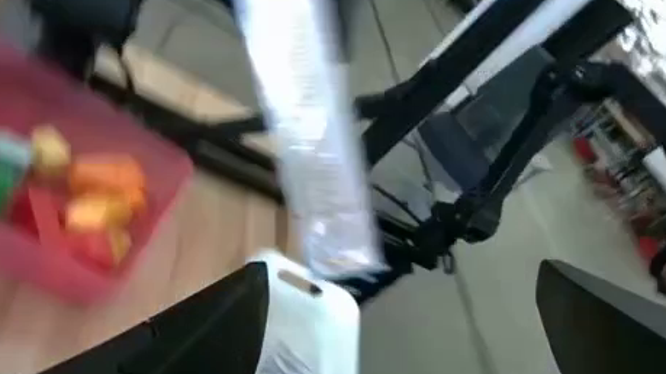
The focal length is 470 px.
| gripper advance to level with the bag @ [298, 93] | 2.0 centimetres |
| lateral gap to the bag @ [298, 93] | Left by 2.7 centimetres |
| EE-frame vertical error the bag @ [298, 93] | Up by 4.0 centimetres |
